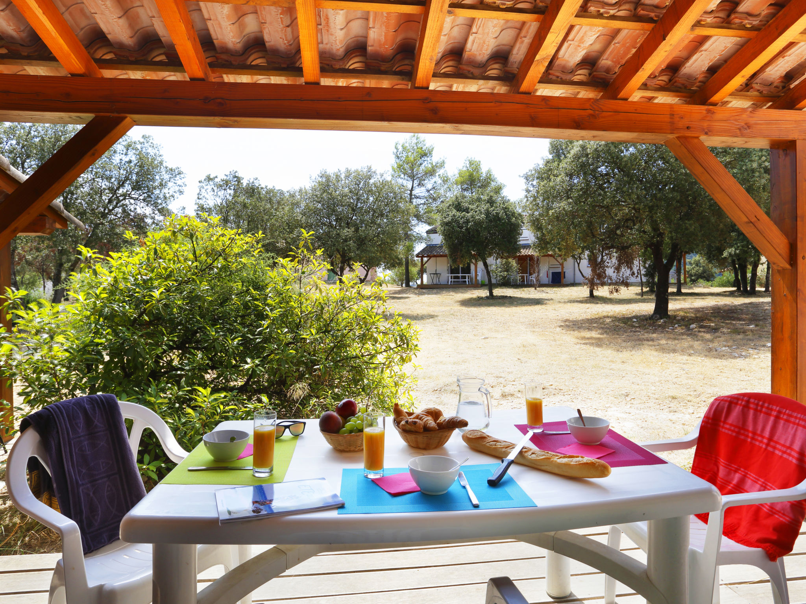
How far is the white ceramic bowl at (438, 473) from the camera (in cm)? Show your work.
Edge pixels: (408, 463), (462, 463)
Actual span across the view ≈ 11.8 cm
Apparent span = 462 - 408 = 54 px
Focal length ≈ 500 px
Depth = focal length · actual span / apparent span = 500 · 11.8 / 54 = 109.3 cm
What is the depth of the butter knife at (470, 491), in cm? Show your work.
Edge pixels: (458, 472), (477, 507)
Actual span across the view ≈ 9.1 cm
Apparent span = √((477 - 458)² + (507 - 472)²) = 40 px
Depth = focal length · actual span / apparent span = 500 · 9.1 / 40 = 113.8 cm
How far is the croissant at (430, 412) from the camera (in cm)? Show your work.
Edge pixels: (422, 409), (438, 419)
Actual span across the view ≈ 5.8 cm
Apparent span = √((438 - 422)² + (419 - 409)²) = 19 px
Depth = focal length · actual span / apparent span = 500 · 5.8 / 19 = 152.6 cm
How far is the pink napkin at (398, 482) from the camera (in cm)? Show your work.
Edge pixels: (371, 479), (420, 489)
Actual span across the view ≈ 11.6 cm
Apparent span = √((420 - 371)² + (489 - 479)²) = 50 px
Depth = focal length · actual span / apparent span = 500 · 11.6 / 50 = 116.0 cm
